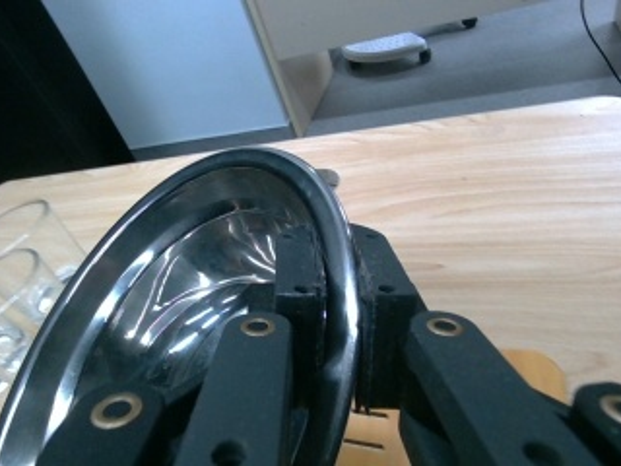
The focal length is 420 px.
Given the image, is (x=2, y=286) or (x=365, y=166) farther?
(x=365, y=166)

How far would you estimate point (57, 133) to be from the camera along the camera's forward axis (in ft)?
4.92

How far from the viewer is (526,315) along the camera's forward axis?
0.23 metres

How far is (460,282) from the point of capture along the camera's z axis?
257 millimetres

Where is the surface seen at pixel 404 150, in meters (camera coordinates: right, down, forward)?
(0.082, -0.072, 0.373)

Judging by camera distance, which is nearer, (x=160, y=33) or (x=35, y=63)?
(x=35, y=63)

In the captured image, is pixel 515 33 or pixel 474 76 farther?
pixel 515 33

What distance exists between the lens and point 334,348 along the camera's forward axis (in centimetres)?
7.8

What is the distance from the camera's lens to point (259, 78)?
1.55m

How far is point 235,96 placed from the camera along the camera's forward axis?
63.51 inches

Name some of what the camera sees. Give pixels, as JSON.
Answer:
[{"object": "bowl", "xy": [202, 263]}]

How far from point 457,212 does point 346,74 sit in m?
1.82

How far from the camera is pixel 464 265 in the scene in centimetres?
26.5

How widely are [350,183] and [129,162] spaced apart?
148.4cm

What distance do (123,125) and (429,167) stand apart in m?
1.77

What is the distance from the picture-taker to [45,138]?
1.51 meters

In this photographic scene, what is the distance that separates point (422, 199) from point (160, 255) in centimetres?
21.1

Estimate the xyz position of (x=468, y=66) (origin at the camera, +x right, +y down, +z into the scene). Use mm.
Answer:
(615, -648, 1665)
